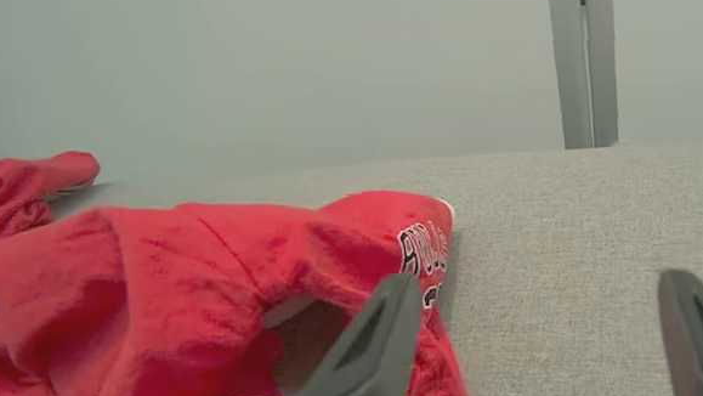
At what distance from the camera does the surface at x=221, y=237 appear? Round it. Somewhere near 26 centimeters.
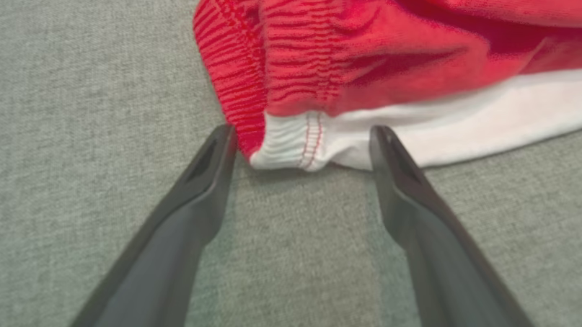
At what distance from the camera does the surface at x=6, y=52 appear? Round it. Somewhere near 13 centimeters.
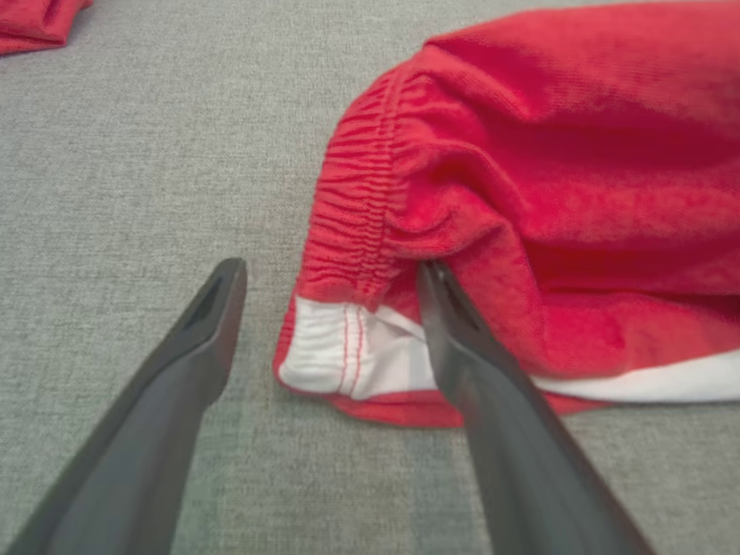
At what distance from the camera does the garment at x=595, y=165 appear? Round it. Somewhere near 10 centimeters.
